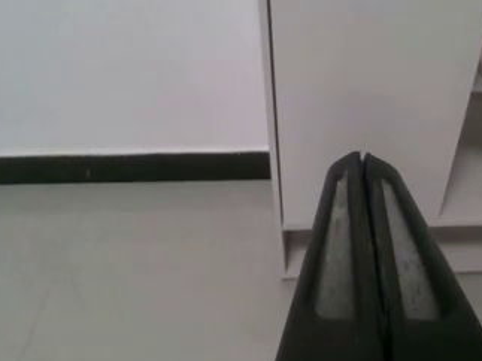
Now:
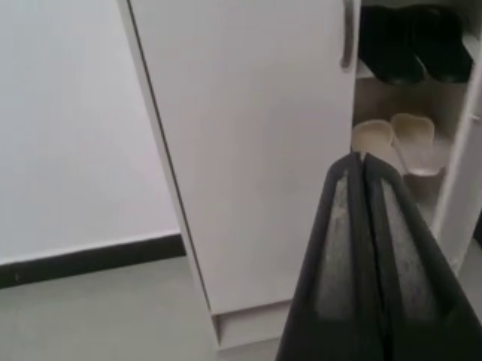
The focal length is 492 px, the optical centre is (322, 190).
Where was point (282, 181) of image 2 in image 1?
[400, 45]
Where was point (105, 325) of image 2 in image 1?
[168, 235]
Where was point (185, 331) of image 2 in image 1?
[252, 255]
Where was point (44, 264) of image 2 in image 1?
[116, 164]
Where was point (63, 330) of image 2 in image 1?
[125, 233]
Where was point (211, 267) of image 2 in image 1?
[295, 157]
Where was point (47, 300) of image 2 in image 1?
[114, 202]
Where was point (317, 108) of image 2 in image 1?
out of view
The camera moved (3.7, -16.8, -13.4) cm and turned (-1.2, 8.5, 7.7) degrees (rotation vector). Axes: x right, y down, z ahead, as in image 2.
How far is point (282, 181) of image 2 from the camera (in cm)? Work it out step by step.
Match in image 1: (400, 45)
Lens distortion: small
Without the rotation = (400, 45) rotated by (1.2, -8.5, -7.7) degrees = (306, 31)
Parallax in y = 31 - 181 = -150 px
Pixels from centre = 31 - 190 = -159 px
Depth = (focal length * move down - pixels from centre * move ahead) / parallax = (492 * (-16.8) - (-159) * (-13.4)) / (-150) = (-8265.6 - 2130.6) / (-150) = -10396.2 / (-150) = 69.3 cm
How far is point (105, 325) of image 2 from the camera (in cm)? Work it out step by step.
Match in image 1: (168, 235)
Lens distortion: small
Without the rotation = (168, 235) rotated by (1.2, -8.5, -7.7) degrees = (91, 253)
Parallax in y = 253 - 325 = -72 px
Pixels from centre = 253 - 190 = 63 px
Depth = (focal length * move down - pixels from centre * move ahead) / parallax = (492 * (-16.8) - 63 * (-13.4)) / (-72) = (-8265.6 - (-844.2)) / (-72) = -7421.4 / (-72) = 103.1 cm
